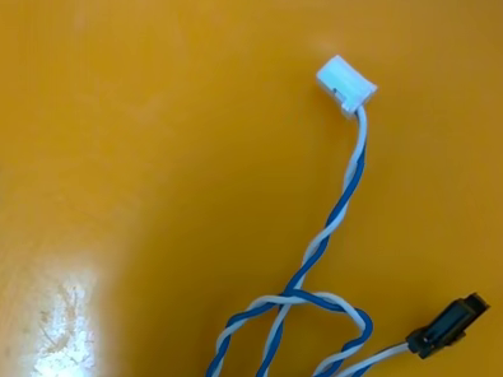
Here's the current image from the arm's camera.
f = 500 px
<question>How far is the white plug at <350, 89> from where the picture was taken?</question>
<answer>around 7.8 centimetres</answer>
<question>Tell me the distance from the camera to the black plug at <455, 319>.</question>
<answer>around 8.0 centimetres</answer>
